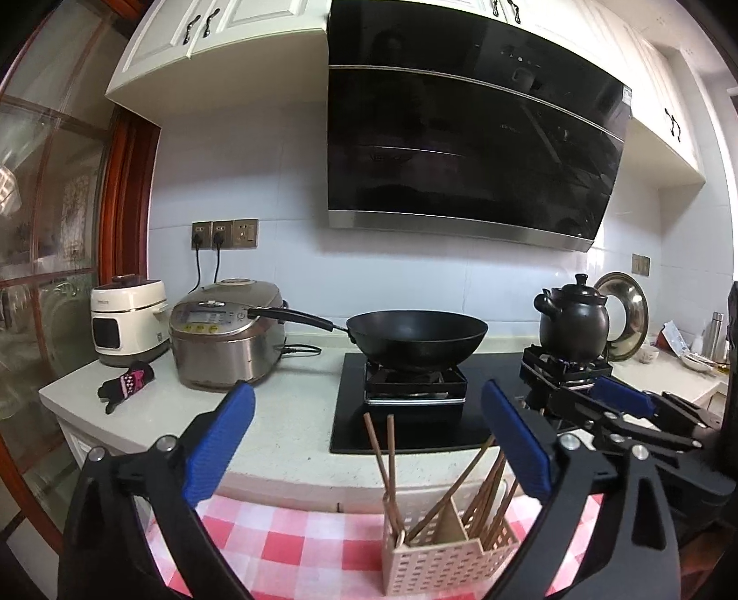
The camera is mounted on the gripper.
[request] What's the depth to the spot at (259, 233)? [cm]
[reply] The depth is 85.5 centimetres.
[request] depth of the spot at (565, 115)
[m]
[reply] Approximately 0.523 metres.
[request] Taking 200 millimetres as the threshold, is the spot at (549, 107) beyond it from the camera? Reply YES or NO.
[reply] YES
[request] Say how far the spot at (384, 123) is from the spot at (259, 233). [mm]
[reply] That's roughly 511 millimetres.
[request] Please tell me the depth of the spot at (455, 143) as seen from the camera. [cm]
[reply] Estimated at 61.8 centimetres.
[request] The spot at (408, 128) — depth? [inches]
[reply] I'd say 23.6 inches.
